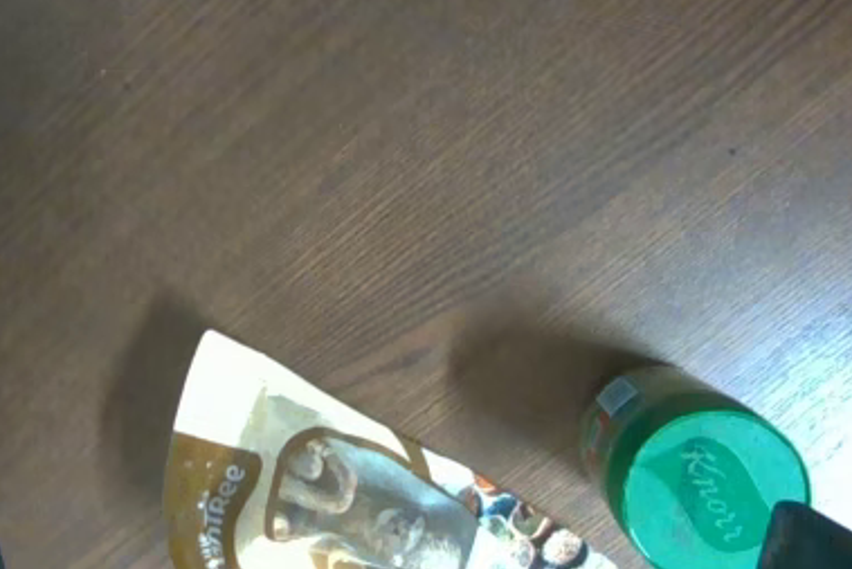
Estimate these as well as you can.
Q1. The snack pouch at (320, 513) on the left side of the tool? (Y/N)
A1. Y.

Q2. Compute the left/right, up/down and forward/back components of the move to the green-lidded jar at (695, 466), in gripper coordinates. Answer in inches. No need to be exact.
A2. Move the gripper 4 in to the right, 4 in down and 5 in forward.

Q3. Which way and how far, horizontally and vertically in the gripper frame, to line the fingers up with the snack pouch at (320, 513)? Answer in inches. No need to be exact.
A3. The sideways and vertical offset from the gripper's axis to the snack pouch at (320, 513) is 1 in to the left and 6 in down.

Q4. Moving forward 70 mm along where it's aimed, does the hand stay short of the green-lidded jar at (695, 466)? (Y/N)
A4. Y.

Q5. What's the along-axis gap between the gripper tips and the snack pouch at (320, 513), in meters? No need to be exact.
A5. The snack pouch at (320, 513) is 0.17 m ahead.

